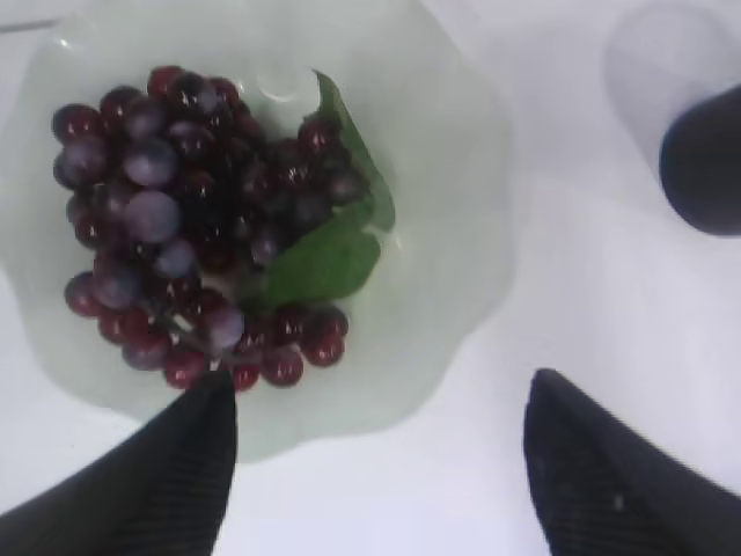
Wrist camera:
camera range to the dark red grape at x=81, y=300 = 21.0 cm
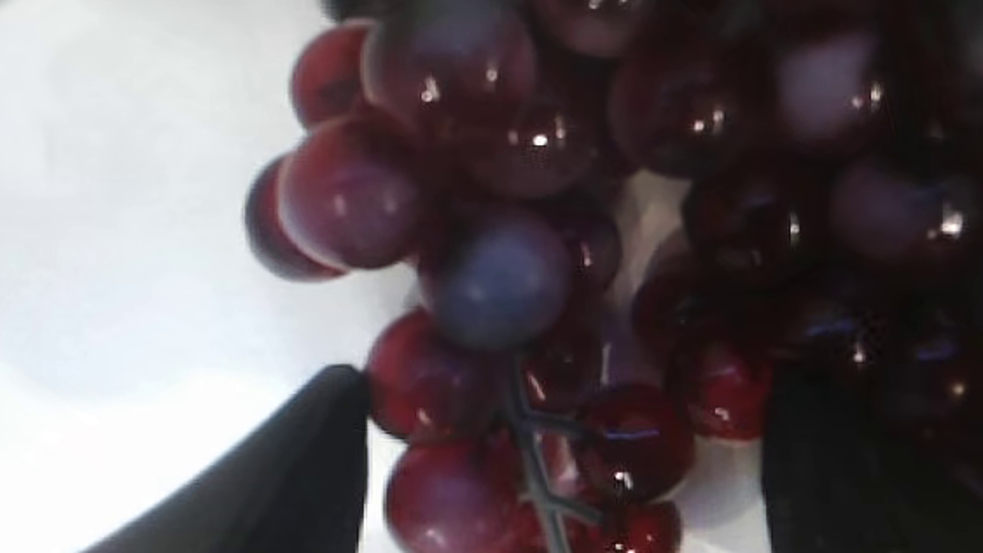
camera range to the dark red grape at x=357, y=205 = 9.3 cm
